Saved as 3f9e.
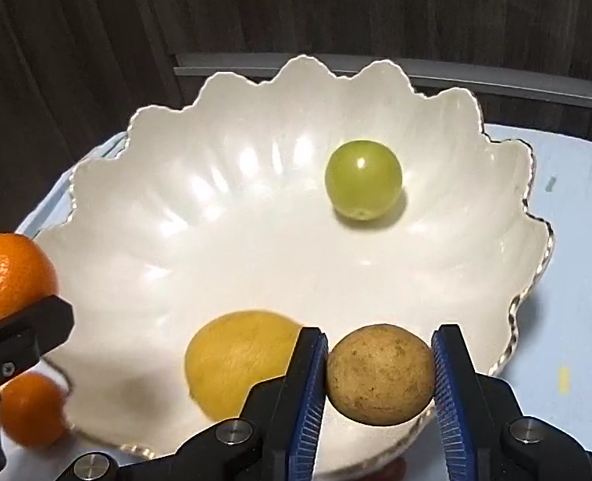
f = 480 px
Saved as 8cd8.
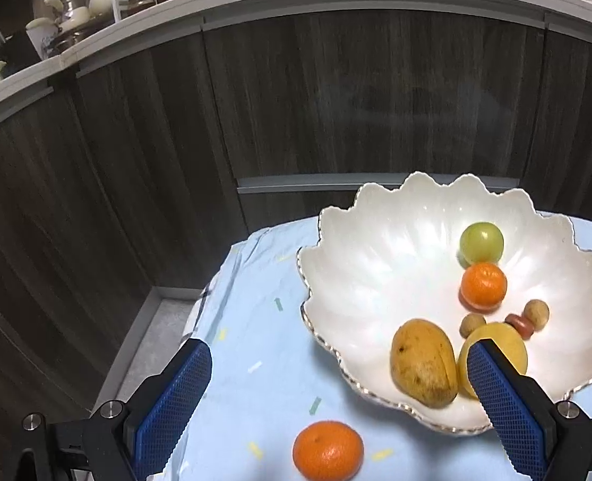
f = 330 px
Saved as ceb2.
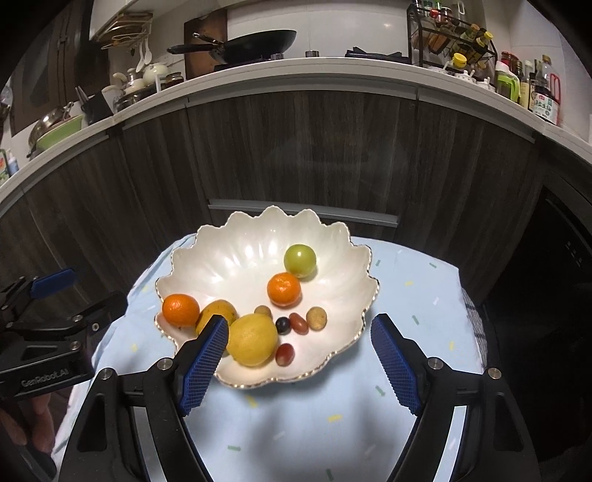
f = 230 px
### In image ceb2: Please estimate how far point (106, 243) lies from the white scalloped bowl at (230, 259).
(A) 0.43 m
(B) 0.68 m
B

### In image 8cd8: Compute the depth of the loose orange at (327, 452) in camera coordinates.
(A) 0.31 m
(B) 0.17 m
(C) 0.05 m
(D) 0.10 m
B

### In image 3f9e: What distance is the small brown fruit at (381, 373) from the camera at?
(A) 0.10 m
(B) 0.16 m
A

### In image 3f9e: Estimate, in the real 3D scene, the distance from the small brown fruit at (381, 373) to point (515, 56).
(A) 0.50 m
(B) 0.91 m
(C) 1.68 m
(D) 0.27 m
A

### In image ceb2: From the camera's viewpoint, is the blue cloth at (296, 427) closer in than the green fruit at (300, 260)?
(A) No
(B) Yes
B

